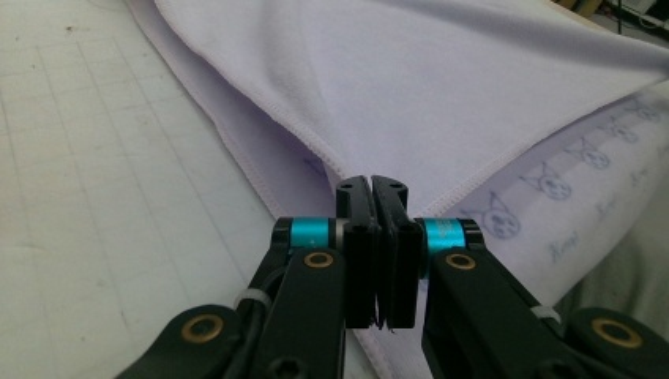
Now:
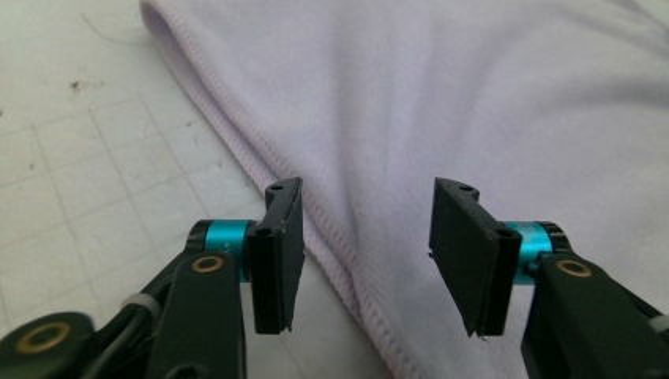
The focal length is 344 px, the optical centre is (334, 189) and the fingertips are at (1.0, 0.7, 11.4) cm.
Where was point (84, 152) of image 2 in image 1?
[70, 63]
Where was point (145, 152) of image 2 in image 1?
[111, 66]
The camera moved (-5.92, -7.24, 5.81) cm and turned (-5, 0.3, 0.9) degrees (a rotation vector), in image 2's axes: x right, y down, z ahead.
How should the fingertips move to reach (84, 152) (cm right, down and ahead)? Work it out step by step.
Same point in image 1: (70, 63)
Lens distortion: small
With the camera's turn undone = (70, 63) rotated by (5, -0.3, -0.9) degrees = (55, 32)
Parallax in y = 32 − 152 = -120 px
Pixels from centre = 32 − 189 = -157 px
Depth = (focal length × move down − pixels from centre × move ahead) / parallax = (344 × (-7.24) − (-157) × 5.81) / (-120) = (-2490.56 − (-912.17)) / (-120) = -1578.39 / (-120) = 13.2 cm
Right of the camera = (x − centre x) × depth / focal length = (84 − 334) × 13.2 / 344 = -9.6 cm
Down from the camera = (y − centre y) × depth / focal length = (152 − 189) × 13.2 / 344 = -1.4 cm
Offset = (right, down, depth) − fingertips = (-9.6, -1.4, 13.2) − (1.0, 0.7, 11.4) = (-10.6, -2.1, 1.8) cm
Between the fingers? no
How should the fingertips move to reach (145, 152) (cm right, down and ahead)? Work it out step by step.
Same point in image 1: (111, 66)
Lens distortion: small
With the camera's turn undone = (111, 66) rotated by (5, -0.3, -0.9) degrees = (98, 34)
Parallax in y = 34 − 152 = -118 px
Pixels from centre = 34 − 189 = -155 px
Depth = (focal length × move down − pixels from centre × move ahead) / parallax = (344 × (-7.24) − (-155) × 5.81) / (-118) = (-2490.56 − (-900.55)) / (-118) = -1590.01 / (-118) = 13.5 cm
Right of the camera = (x − centre x) × depth / focal length = (145 − 334) × 13.5 / 344 = -7.4 cm
Down from the camera = (y − centre y) × depth / focal length = (152 − 189) × 13.5 / 344 = -1.5 cm
Offset = (right, down, depth) − fingertips = (-7.4, -1.5, 13.5) − (1.0, 0.7, 11.4) = (-8.4, -2.2, 2.1) cm
Between the fingers? no
